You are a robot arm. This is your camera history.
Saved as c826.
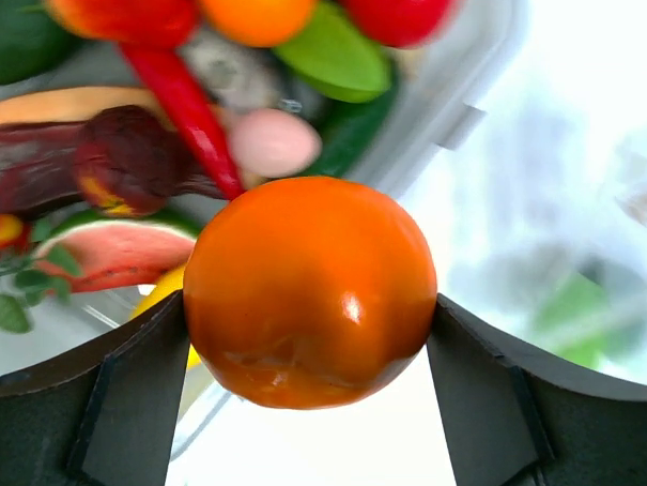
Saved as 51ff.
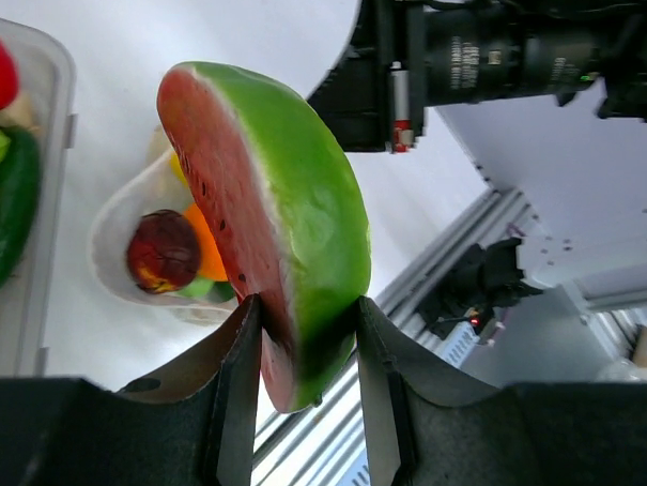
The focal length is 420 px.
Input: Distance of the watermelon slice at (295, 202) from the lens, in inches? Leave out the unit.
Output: 4.6
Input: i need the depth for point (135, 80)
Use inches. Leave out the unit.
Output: 20.6
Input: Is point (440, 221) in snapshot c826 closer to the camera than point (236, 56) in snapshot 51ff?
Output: Yep
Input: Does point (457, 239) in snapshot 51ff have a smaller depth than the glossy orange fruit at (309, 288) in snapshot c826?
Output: Nope
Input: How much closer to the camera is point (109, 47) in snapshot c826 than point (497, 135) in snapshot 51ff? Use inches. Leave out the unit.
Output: 21.4
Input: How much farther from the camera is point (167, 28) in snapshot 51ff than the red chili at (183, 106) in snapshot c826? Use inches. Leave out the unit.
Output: 11.6
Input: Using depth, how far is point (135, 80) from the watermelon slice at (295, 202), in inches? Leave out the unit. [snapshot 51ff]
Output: 19.9
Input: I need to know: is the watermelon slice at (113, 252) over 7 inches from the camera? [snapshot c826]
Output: Yep
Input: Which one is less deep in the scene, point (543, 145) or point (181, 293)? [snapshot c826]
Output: point (181, 293)
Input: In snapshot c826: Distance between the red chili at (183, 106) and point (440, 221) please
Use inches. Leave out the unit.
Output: 9.3
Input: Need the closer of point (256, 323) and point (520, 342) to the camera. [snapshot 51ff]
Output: point (256, 323)
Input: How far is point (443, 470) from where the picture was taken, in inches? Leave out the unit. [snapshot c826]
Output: 16.0
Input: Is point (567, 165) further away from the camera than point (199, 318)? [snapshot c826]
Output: Yep
